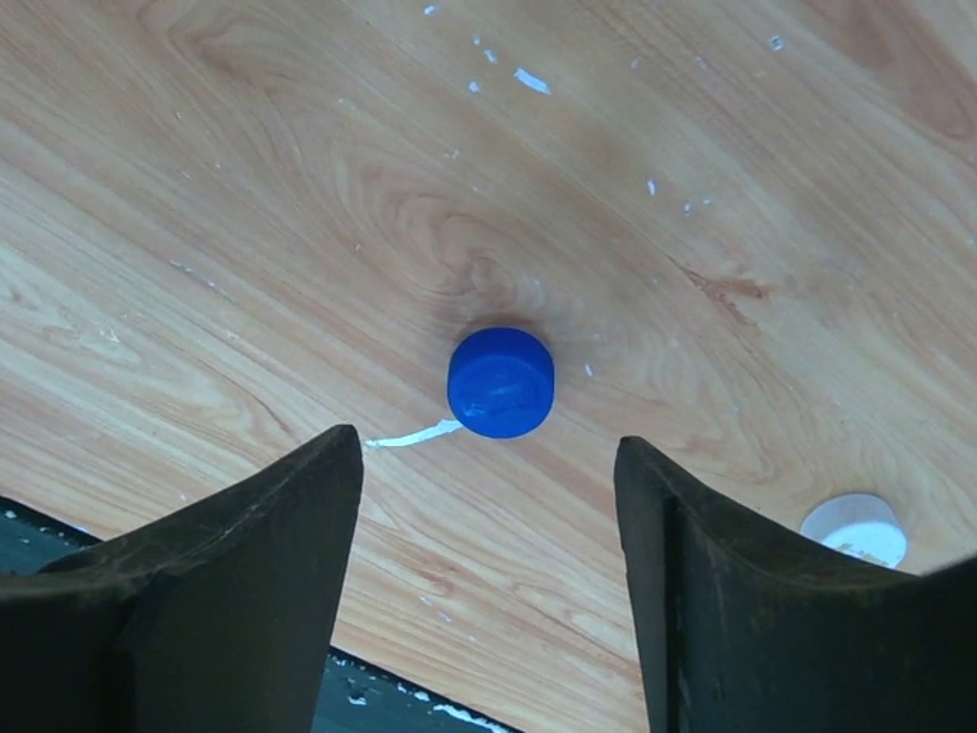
Which of the white cap at (852, 526) or the blue cap at (501, 362) survives longer if the picture is cropped downward from its top?
[1] the white cap [2] the blue cap
Answer: 1
If the goal is to get the white cap at (852, 526) nearer the photo's vertical midline, should I tap its right or left side?
[1] left [2] right
Answer: 2
Suppose someone rolled the blue cap at (501, 362) directly at the white cap at (852, 526). Would it head toward the left or right of the photo?
[1] left [2] right
Answer: 2
Scanning upward from the bottom edge of the image, which of the blue cap at (501, 362) or the white cap at (852, 526) do you hit first?
[1] the blue cap [2] the white cap
Answer: 2
